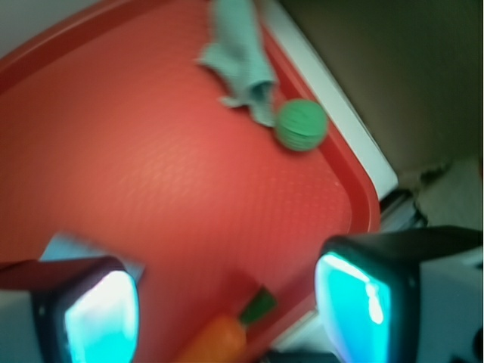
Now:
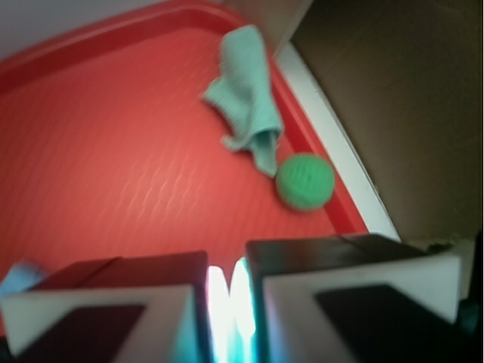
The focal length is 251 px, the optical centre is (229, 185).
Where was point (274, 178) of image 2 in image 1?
[271, 127]
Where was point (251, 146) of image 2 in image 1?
[247, 101]
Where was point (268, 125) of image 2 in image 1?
[259, 78]
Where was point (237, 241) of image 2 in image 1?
[244, 191]
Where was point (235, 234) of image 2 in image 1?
[243, 182]
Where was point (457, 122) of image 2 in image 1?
[431, 54]
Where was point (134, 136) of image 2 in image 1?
[142, 106]
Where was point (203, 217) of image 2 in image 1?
[213, 170]
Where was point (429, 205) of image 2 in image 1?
[416, 136]
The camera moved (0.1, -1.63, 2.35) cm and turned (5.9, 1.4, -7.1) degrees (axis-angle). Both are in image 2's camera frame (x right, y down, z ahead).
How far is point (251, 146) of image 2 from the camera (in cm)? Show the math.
In image 1: (247, 101)
Lens distortion: small
With the camera's turn undone = (247, 101) rotated by (-5.9, -1.4, 7.1) degrees = (249, 131)
Parallax in y = 131 - 146 = -15 px
Pixels from centre = 131 - 185 = -54 px
Depth = (focal length * move down - pixels from centre * move ahead) / parallax = (251 * (-1.63) - (-54) * 2.35) / (-15) = (-409.13 - (-126.9)) / (-15) = -282.23 / (-15) = 18.8 cm
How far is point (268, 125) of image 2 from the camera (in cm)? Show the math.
In image 1: (259, 78)
Lens distortion: small
With the camera's turn undone = (259, 78) rotated by (-5.9, -1.4, 7.1) degrees = (263, 111)
Parallax in y = 111 - 125 = -14 px
Pixels from centre = 111 - 185 = -74 px
Depth = (focal length * move down - pixels from centre * move ahead) / parallax = (251 * (-1.63) - (-74) * 2.35) / (-14) = (-409.13 - (-173.9)) / (-14) = -235.23 / (-14) = 16.8 cm
